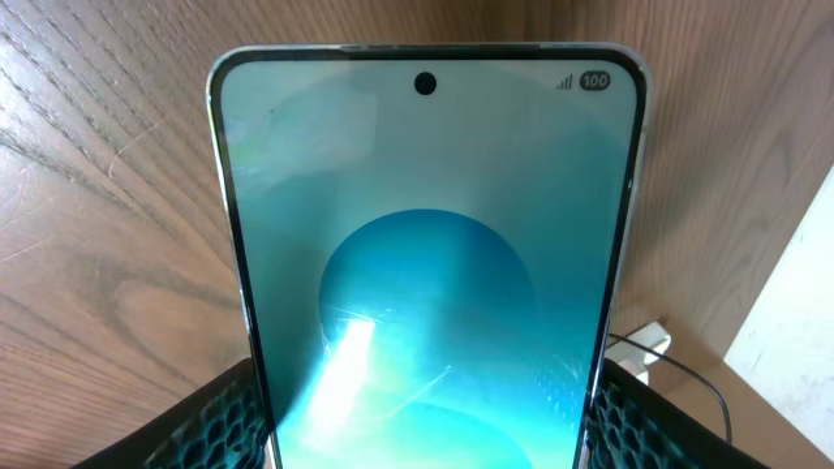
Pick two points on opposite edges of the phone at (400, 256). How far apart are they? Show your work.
Actual size ≈ 7.1 cm
Edge pixels: (235, 256), (619, 256)
Size in pixels = 619 − 235 = 384 px
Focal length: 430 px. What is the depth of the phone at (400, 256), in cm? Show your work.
Depth = focal length × actual size / size in pixels = 430 × 7.1 / 384 = 8.0 cm
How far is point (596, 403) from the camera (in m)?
0.086
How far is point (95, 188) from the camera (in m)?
0.178
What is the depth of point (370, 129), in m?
0.071
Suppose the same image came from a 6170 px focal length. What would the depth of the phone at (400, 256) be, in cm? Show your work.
Depth = focal length × actual size / size in pixels = 6170 × 7.1 / 384 = 114.1 cm
